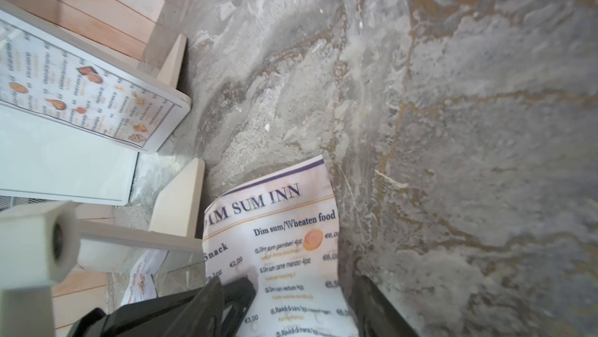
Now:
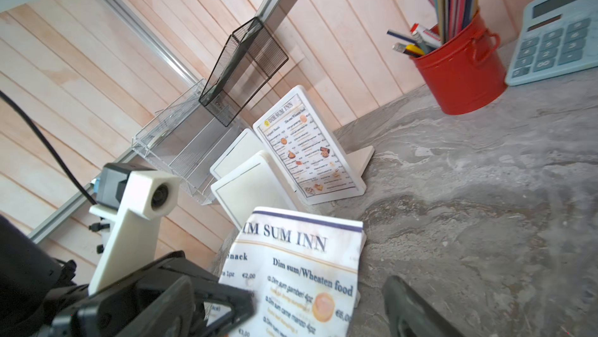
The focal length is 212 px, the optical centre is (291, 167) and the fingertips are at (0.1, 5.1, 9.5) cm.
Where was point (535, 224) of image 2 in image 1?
[336, 45]
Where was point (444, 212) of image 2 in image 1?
[258, 84]
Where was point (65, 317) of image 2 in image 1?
out of view
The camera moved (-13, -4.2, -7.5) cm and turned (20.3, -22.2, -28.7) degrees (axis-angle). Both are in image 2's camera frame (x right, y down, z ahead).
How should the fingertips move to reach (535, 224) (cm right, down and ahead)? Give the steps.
Same point in image 1: (336, 45)
Lens distortion: small
Corrected for the turn = (336, 45) rotated by (-20.3, 22.2, 28.7) degrees = (464, 174)
Shift in x = 464 - 535 = -71 px
Pixels from centre = 464 - 291 = 173 px
Depth = (focal length × move right - pixels from centre × move ahead) / shift = (212 × (-13) - 173 × (-7.5)) / (-71) = (-2756 - (-1297.5)) / (-71) = -1458.5 / (-71) = 20.5 cm
Right of the camera ≈ 23.7 cm
Down from the camera ≈ 5.1 cm
Offset = (right, down, depth) - fingertips = (23.7, 5.1, 20.5) - (0.1, 5.1, 9.5) = (23.6, 0.0, 11.0) cm
Between the fingers? no
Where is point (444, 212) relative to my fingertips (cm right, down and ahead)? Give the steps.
Same point in image 1: (258, 84)
Lens distortion: small
Corrected for the turn = (258, 84) rotated by (-20.3, 22.2, 28.7) degrees = (363, 174)
Shift in x = 363 - 444 = -81 px
Pixels from centre = 363 - 291 = 72 px
Depth = (focal length × move right - pixels from centre × move ahead) / shift = (212 × (-13) - 72 × (-7.5)) / (-81) = (-2756 - (-540)) / (-81) = -2216 / (-81) = 27.4 cm
Right of the camera ≈ 19.8 cm
Down from the camera ≈ 5.3 cm
Offset = (right, down, depth) - fingertips = (19.8, 5.3, 27.4) - (0.1, 5.1, 9.5) = (19.7, 0.2, 17.9) cm
Between the fingers? no
